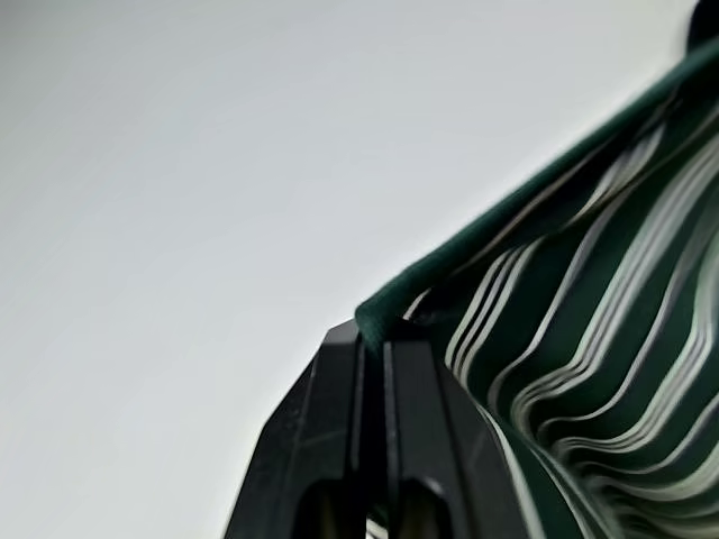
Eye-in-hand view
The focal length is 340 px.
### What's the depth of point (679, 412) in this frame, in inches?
7.3 inches

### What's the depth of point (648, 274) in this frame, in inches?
7.3 inches

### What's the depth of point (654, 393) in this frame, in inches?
7.3 inches

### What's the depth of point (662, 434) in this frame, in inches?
7.3 inches

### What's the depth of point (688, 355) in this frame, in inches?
7.3 inches

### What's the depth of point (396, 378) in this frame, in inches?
2.6 inches

